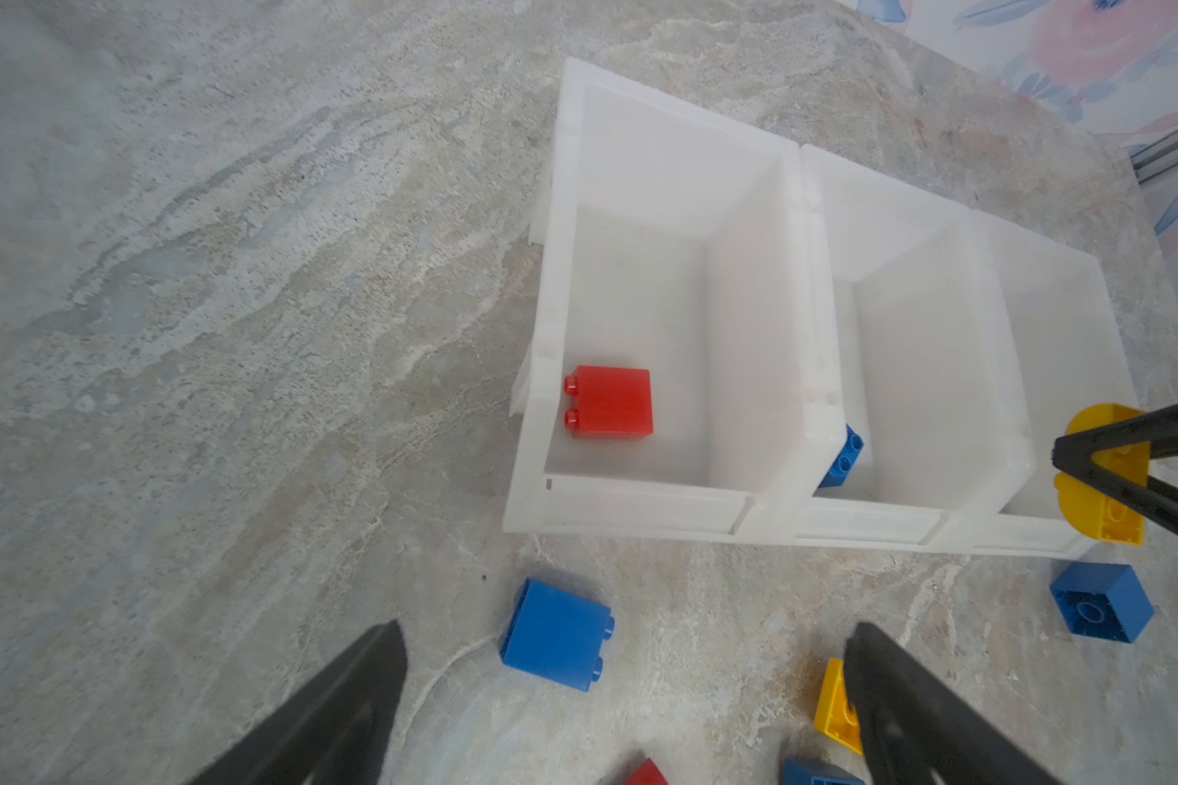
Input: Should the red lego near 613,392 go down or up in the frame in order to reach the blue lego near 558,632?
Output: down
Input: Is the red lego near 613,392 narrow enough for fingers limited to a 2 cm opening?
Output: no
